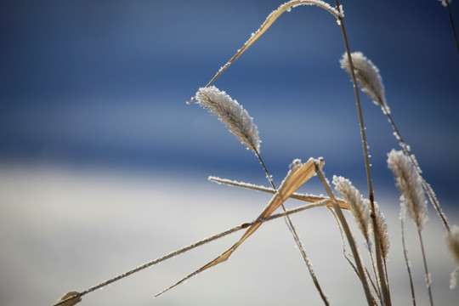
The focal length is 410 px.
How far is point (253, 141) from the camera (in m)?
0.25
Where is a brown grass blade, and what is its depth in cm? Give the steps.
Location: (274, 204)
Edge pixels: (155, 296), (321, 160)
Span in the image = √((321 - 155)² + (296 - 160)²) = 215 px
Real span ≈ 12.1 cm
Depth = focal length × real span / span in the image = 410 × 12.1 / 215 = 23.1 cm
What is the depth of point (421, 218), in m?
0.21
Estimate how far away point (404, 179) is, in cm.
20.9
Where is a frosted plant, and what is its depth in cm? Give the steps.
Location: (377, 98)
Edge pixels: (354, 53), (449, 229)
Span in the image = √((449 - 354)² + (229 - 53)²) = 200 px
Real span ≈ 12.2 cm
Depth = focal length × real span / span in the image = 410 × 12.2 / 200 = 25.0 cm
